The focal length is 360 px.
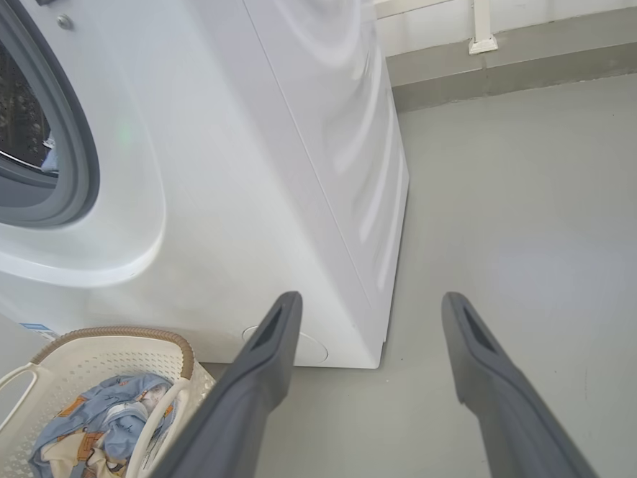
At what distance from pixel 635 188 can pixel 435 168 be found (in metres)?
0.33

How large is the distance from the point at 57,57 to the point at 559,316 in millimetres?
528

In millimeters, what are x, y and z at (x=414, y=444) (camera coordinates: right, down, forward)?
(103, 220, 365)

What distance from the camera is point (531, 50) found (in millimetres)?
762

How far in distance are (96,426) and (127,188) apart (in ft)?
1.14

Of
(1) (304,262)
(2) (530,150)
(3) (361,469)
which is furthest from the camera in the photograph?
(2) (530,150)

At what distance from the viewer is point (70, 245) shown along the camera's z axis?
0.41m

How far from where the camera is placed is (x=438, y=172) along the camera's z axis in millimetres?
680

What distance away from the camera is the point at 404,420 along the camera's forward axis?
1.267ft

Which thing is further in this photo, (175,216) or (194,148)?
(175,216)

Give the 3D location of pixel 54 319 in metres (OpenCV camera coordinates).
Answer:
(-0.371, 0.114, 0.533)

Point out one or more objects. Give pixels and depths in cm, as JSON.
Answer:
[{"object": "wall skirting", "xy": [548, 66], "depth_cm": 72.6}]

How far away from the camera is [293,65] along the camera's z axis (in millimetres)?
255

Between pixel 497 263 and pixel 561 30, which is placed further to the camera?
pixel 561 30

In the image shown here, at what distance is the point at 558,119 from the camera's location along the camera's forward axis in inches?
26.12

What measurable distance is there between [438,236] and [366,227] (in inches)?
8.65

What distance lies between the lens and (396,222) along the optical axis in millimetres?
554

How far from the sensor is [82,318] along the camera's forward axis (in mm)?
507
